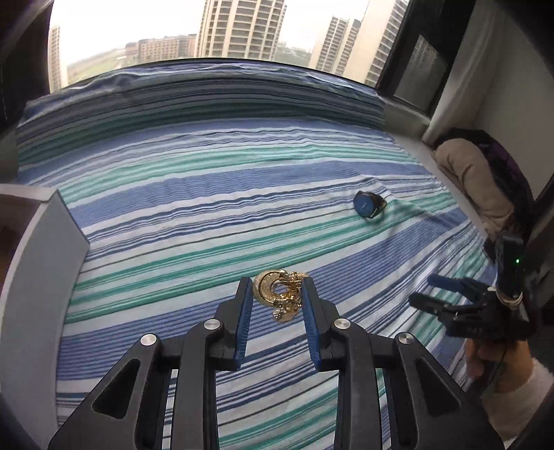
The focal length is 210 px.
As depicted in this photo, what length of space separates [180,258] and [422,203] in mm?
545

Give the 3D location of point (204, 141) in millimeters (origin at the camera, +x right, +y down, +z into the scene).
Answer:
(-143, -178, 388)

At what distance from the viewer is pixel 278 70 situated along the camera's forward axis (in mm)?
466

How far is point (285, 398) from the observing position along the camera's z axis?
0.166 m

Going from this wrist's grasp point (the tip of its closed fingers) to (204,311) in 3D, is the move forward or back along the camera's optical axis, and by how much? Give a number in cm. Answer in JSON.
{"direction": "forward", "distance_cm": 7.6}

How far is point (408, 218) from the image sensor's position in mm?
387

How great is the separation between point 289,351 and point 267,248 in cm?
13.2

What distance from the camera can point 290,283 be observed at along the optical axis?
0.412 feet

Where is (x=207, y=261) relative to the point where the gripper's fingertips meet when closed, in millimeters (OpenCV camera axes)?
(-80, 3, 113)

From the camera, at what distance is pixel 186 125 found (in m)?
0.418

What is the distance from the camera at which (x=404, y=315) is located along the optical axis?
0.817 ft

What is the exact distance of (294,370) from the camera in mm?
187

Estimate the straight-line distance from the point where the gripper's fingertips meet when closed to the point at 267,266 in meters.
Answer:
0.128

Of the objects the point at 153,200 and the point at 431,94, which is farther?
the point at 431,94

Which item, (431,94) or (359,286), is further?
(431,94)

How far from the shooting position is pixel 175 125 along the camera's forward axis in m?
0.411

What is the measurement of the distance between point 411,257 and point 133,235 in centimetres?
44.1

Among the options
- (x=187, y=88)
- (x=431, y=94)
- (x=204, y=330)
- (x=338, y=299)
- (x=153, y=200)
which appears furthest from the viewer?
(x=431, y=94)

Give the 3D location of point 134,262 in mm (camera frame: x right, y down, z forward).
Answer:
(-171, 40, 216)

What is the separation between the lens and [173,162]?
13.16 inches

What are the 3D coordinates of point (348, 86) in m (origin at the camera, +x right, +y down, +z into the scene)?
(0.245, -0.477, 0.566)

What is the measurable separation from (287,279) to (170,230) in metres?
0.194

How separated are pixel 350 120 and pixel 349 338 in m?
0.739

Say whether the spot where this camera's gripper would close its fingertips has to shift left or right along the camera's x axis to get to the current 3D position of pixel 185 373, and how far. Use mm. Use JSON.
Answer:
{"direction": "left", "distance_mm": 27}

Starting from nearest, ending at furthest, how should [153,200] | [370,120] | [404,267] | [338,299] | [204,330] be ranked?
[204,330], [338,299], [153,200], [404,267], [370,120]

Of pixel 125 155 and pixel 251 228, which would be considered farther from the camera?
pixel 125 155

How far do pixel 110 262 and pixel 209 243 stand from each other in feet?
0.445
